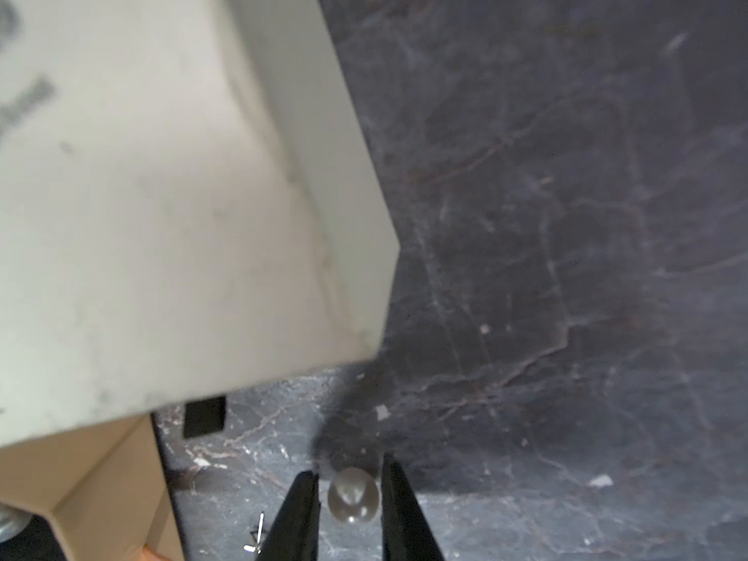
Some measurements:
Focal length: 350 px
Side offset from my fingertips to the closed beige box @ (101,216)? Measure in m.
0.027 m left.
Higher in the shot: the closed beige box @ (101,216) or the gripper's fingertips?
The closed beige box @ (101,216).
